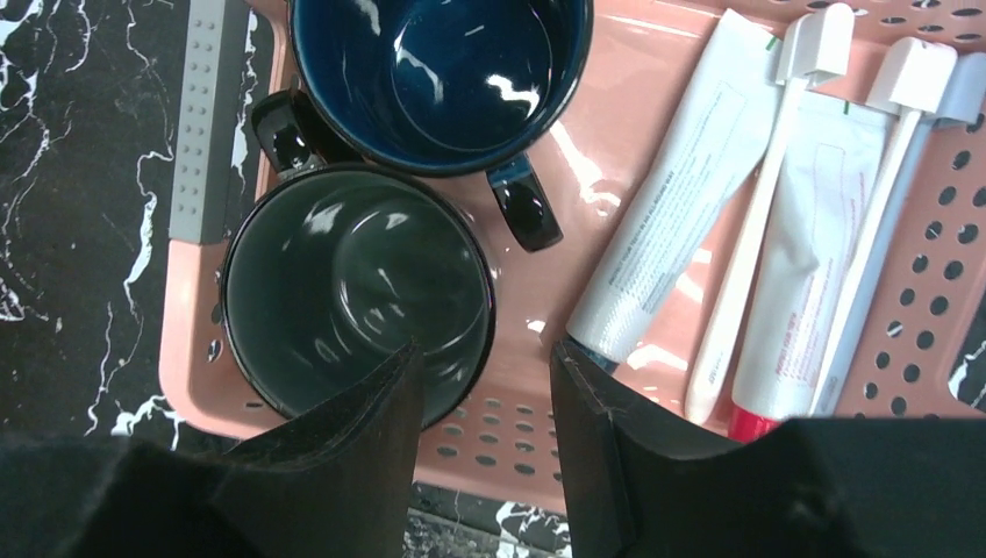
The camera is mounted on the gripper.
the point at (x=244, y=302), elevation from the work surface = 0.085 metres
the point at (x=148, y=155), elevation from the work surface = 0.000 metres
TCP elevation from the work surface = 0.100 metres
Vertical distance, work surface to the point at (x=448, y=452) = 0.070 metres
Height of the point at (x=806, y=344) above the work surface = 0.032 metres
